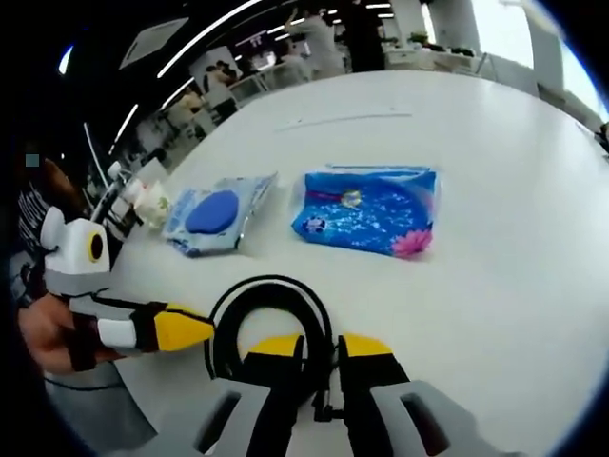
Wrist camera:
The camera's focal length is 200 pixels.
What's the distance from my viewpoint to the pad packet at pixel (214,214)?
0.254 metres
I need to know: is the blue pouch at pixel (366,210) over 0.3 metres from the camera?
no
In terms of distance to the camera, which is greater: the surface at (412,203) or the surface at (262,159)?
the surface at (262,159)
How far is the surface at (195,363) from me, looking through this camera?
0.144 metres
The surface at (284,109) — depth?
0.521 metres
depth from camera for the surface at (242,278)
0.189 metres
Distance of the blue pouch at pixel (366,210) relative to the pad packet at pixel (214,214)?
0.201 metres
In terms of distance to the camera, which is greater: the surface at (248,127) or the surface at (215,78)?
the surface at (215,78)
